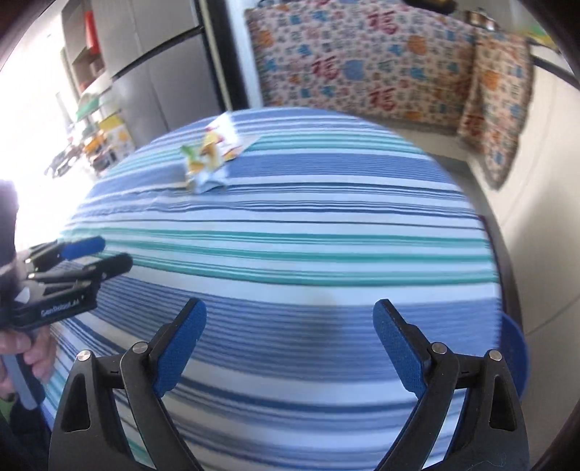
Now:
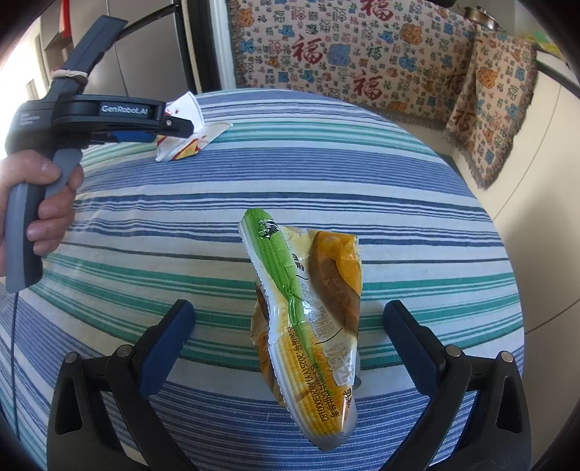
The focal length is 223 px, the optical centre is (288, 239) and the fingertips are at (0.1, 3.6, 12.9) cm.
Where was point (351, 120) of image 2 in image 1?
[353, 131]
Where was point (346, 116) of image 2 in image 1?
[350, 128]
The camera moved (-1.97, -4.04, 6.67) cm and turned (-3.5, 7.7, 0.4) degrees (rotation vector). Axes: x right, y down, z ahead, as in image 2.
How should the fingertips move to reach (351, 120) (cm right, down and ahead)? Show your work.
Same point in image 1: (353, 131)
Lens distortion: noticeable, but triangulation still works here
With the camera's turn undone = (353, 131) rotated by (3.5, -7.7, -0.4) degrees = (322, 117)
Parallax in x = 322 − 351 = -29 px
Pixels from centre = 322 − 288 = 34 px
Depth = (focal length × move right − pixels from centre × move ahead) ÷ parallax = (223 × (-1.97) − 34 × 6.67) ÷ (-29) = (-439.31 − 226.78) ÷ (-29) = -666.09 ÷ (-29) = 23.0 cm
Right of the camera ≈ 7.5 cm
Down from the camera ≈ -14.2 cm
From the fingertips = (right, down, depth) − fingertips = (7.5, -14.2, 23.0) − (0.1, 3.6, 12.9) = (7.4, -17.8, 10.1) cm
If I closed now, would that point be between the fingertips? no
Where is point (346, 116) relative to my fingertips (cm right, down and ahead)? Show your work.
Same point in image 1: (350, 128)
Lens distortion: noticeable, but triangulation still works here
With the camera's turn undone = (350, 128) rotated by (3.5, -7.7, -0.4) degrees = (319, 114)
Parallax in x = 319 − 346 = -27 px
Pixels from centre = 319 − 288 = 31 px
Depth = (focal length × move right − pixels from centre × move ahead) ÷ parallax = (223 × (-1.97) − 31 × 6.67) ÷ (-27) = (-439.31 − 206.77) ÷ (-27) = -646.08 ÷ (-27) = 23.9 cm
Right of the camera ≈ 7.3 cm
Down from the camera ≈ -15.3 cm
From the fingertips = (right, down, depth) − fingertips = (7.3, -15.3, 23.9) − (0.1, 3.6, 12.9) = (7.2, -18.9, 11.0) cm
If I closed now, would that point be between the fingertips? no
